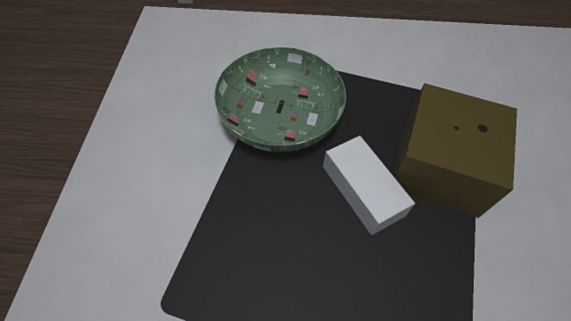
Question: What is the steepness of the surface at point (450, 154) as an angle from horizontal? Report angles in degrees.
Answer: 0

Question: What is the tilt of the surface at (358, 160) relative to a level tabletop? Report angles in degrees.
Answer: 0

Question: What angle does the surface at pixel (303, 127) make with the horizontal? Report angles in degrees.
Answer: 0

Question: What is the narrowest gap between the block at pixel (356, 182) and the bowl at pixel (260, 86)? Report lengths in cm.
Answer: 1.6

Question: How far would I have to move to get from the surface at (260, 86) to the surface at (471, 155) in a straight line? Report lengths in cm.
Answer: 26.1

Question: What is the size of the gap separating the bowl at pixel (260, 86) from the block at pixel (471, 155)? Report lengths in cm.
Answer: 7.4

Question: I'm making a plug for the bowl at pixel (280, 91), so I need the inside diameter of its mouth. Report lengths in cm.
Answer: 15.0

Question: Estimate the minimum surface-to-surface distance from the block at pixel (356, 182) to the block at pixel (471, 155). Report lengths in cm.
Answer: 0.5

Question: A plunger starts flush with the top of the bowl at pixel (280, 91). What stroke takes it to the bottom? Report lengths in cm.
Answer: 3.7

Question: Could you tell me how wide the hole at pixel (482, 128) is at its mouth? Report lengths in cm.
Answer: 1.0

